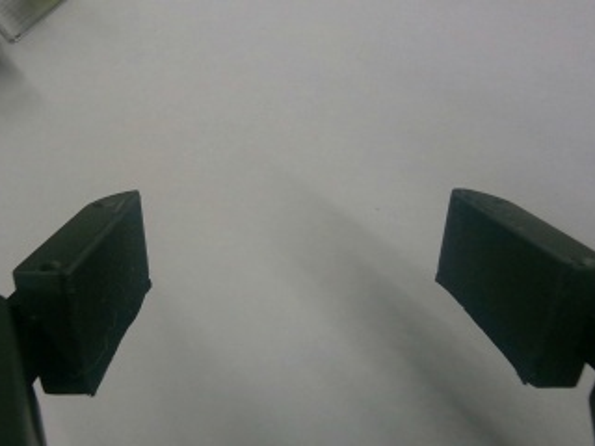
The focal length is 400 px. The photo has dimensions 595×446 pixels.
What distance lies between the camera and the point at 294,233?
16.5cm

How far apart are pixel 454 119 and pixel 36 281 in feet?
0.528

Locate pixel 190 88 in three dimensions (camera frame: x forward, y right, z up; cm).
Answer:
(22.1, -6.0, 7.5)

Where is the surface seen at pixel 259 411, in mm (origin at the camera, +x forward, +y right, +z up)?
(136, -13, -64)

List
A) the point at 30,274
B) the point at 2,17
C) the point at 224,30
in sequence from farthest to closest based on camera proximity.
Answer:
1. the point at 2,17
2. the point at 224,30
3. the point at 30,274

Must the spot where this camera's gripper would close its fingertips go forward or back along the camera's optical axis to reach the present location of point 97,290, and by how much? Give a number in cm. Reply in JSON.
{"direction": "back", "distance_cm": 3.9}

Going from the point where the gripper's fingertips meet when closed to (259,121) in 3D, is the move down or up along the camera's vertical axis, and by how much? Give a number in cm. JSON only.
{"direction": "up", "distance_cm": 5.8}

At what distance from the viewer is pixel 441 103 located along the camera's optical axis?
0.176 m

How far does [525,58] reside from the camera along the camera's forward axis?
17.6cm

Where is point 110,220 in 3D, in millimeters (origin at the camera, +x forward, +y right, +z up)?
(82, -39, 1)

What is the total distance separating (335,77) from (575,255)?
0.149 m

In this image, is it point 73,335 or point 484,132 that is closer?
point 73,335

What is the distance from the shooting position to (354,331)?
0.466 feet

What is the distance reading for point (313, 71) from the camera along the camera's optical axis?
0.667ft

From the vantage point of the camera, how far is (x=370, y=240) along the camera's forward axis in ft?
0.512

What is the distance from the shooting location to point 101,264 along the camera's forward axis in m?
0.075

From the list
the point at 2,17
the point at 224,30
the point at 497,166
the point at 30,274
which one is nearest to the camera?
the point at 30,274

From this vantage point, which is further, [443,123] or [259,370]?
[443,123]

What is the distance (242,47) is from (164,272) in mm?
135

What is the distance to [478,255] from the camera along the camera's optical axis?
9.2 cm

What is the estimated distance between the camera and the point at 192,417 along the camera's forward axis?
140mm

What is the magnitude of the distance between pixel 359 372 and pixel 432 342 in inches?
1.01

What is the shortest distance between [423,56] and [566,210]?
0.092 m

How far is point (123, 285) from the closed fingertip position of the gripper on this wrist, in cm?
4.7

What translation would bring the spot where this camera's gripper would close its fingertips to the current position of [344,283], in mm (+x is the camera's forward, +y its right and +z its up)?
(38, 18, -14)
